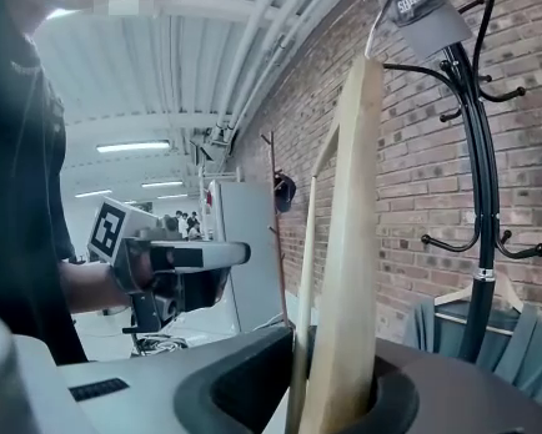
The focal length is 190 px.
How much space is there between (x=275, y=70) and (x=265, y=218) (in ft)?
4.73

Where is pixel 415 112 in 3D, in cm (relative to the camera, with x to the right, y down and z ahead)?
(55.6, -43.8, 57.7)

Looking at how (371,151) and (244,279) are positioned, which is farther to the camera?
(244,279)

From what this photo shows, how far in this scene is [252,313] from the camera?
1751mm

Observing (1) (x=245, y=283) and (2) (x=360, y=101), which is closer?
(2) (x=360, y=101)

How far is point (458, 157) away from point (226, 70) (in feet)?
8.03

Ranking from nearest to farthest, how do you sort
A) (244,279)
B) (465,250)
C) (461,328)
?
(465,250)
(461,328)
(244,279)

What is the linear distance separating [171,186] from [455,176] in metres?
4.95

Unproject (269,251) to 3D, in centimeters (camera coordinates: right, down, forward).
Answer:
(-2.3, 33.6, 184.1)

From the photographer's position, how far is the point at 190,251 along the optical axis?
18.7 cm

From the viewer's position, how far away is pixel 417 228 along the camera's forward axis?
0.62 metres

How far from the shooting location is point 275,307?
1835mm

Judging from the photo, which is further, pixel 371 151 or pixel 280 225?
pixel 280 225

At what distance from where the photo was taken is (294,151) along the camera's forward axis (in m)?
1.53

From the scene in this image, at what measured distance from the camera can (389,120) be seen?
0.70 metres

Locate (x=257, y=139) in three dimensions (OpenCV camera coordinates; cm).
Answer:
(-18.1, -98.8, 234.8)

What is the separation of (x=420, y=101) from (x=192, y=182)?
183.46 inches

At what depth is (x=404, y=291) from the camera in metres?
0.68

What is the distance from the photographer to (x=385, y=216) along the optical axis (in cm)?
77.3

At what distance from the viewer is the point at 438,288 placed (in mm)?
526

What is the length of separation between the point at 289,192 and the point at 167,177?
4.09 meters

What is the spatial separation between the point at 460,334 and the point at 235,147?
387.2 centimetres

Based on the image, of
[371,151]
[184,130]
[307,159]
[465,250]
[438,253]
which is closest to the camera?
[371,151]
